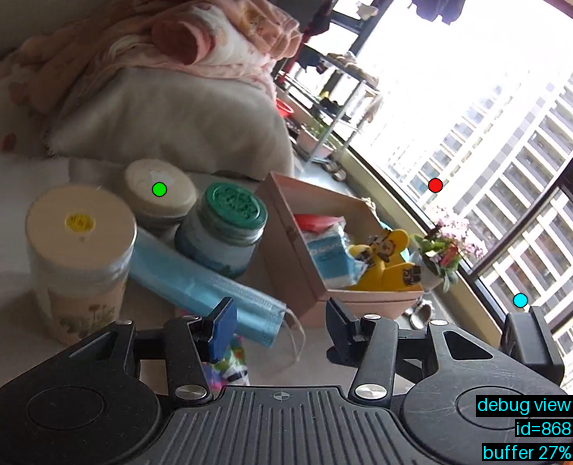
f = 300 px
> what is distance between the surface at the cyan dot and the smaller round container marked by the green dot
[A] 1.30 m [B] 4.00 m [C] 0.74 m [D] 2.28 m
D
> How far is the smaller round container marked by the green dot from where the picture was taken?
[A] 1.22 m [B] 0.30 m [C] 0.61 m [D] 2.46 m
B
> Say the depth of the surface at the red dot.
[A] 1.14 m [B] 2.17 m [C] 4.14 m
B
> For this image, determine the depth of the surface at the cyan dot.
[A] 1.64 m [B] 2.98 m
A
